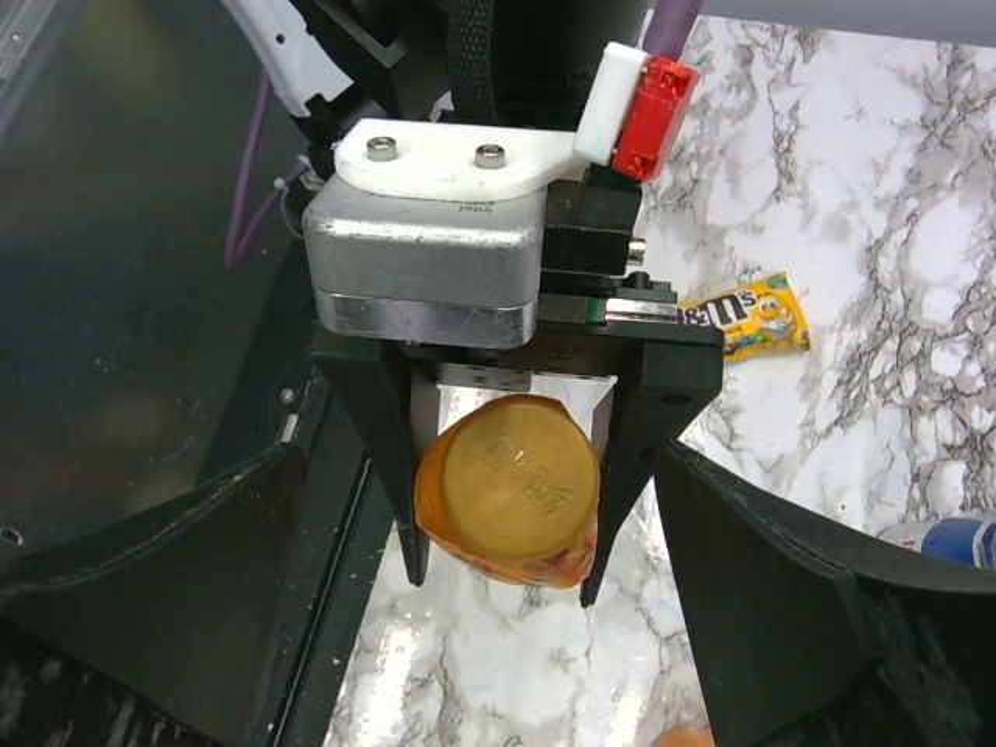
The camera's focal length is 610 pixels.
**Question:** If one sentence says the bottle at (962, 540) is not left of centre and another says the bottle at (962, 540) is not right of centre, which sentence is correct, the first or the second?
**Answer:** the first

**Question:** For someone behind the camera facing the same way, is the bottle at (962, 540) on their right-hand side?
**Answer:** yes

